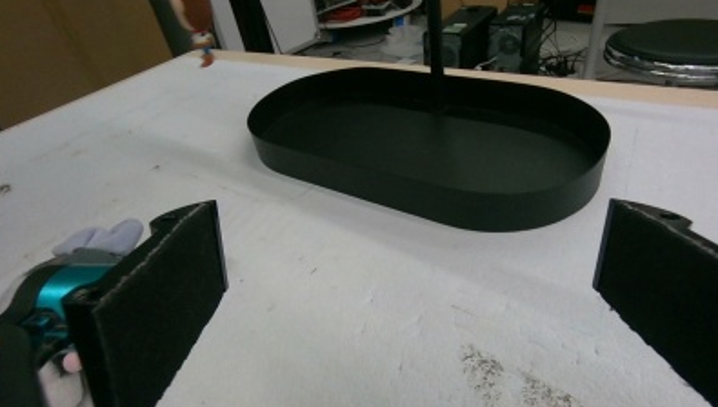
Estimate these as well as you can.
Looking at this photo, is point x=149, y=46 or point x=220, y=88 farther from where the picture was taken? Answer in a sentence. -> Point x=149, y=46 lies farther out.
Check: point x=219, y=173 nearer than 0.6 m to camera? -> Yep
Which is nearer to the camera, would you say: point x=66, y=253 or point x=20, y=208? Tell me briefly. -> Closer: point x=66, y=253
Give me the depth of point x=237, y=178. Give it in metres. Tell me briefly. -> Roughly 0.330 m from the viewpoint.
